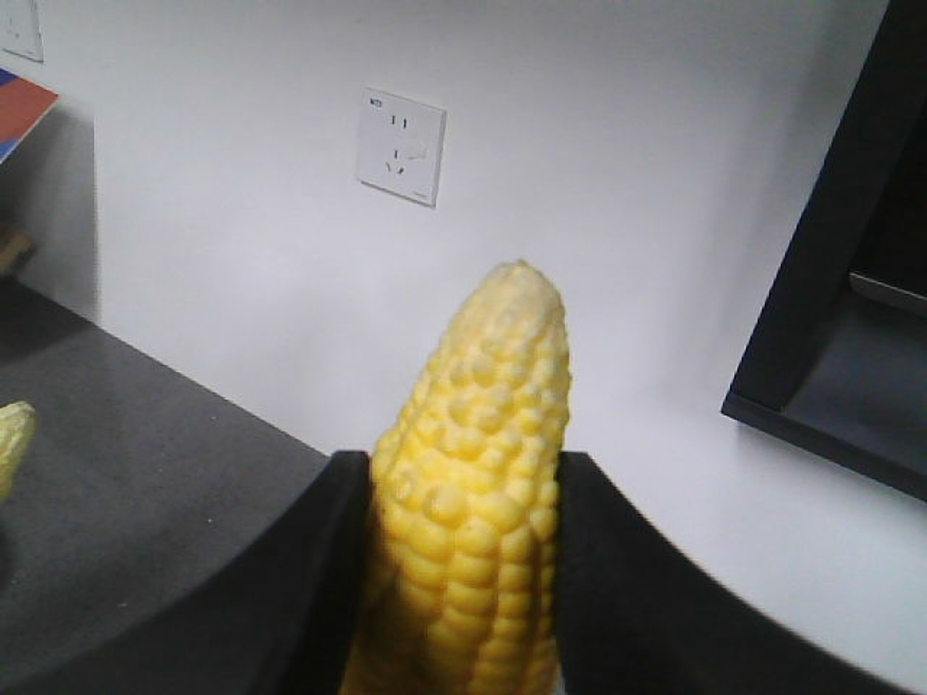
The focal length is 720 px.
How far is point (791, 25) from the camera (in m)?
0.469
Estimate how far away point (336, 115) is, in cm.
68.6
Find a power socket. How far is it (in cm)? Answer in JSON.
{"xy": [400, 141], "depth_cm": 65.8}
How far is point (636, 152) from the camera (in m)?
0.553
